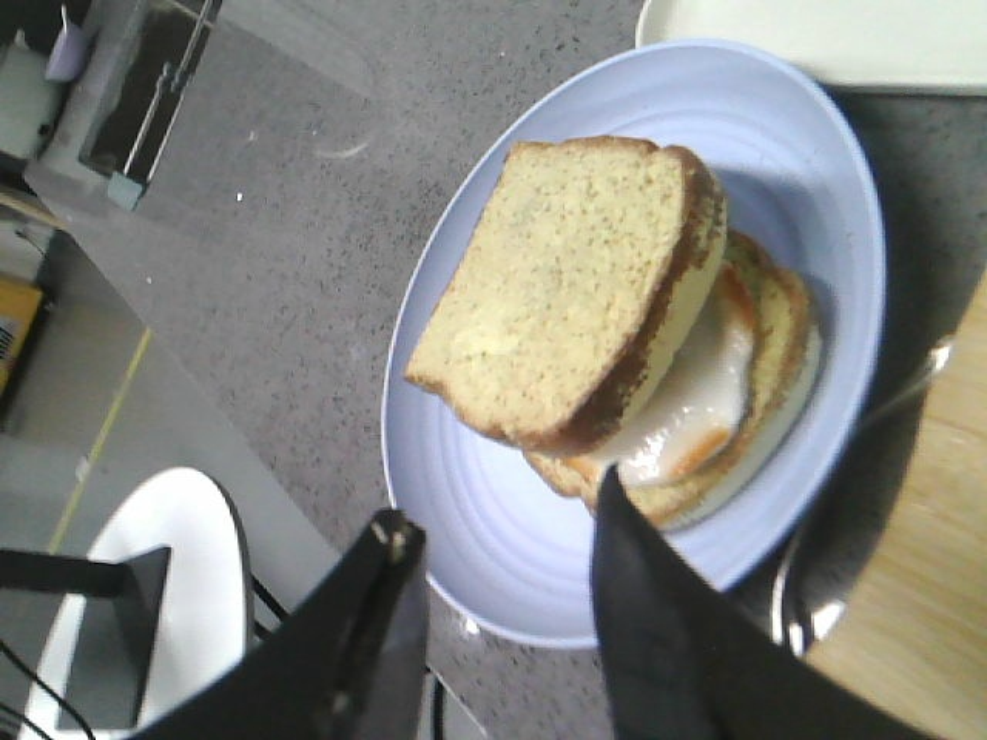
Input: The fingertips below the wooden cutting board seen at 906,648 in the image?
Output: No.
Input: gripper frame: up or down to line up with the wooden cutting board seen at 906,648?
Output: It's down.
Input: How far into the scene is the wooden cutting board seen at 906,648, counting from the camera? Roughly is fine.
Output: It's roughly 187 millimetres from the lens.
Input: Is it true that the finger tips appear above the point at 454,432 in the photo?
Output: No.
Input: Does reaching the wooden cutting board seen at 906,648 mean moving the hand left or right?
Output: I'm going with right.
